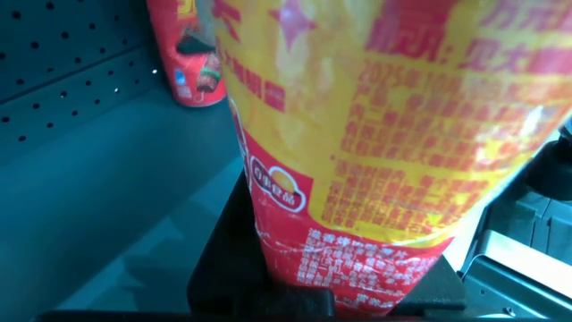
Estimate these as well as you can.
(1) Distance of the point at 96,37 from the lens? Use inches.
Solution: 10.8
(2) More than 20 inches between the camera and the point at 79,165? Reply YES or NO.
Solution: NO
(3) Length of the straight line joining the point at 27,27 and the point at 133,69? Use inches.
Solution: 3.9
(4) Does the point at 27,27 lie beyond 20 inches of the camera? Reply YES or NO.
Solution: NO
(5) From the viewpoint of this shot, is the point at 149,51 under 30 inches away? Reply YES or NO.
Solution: YES
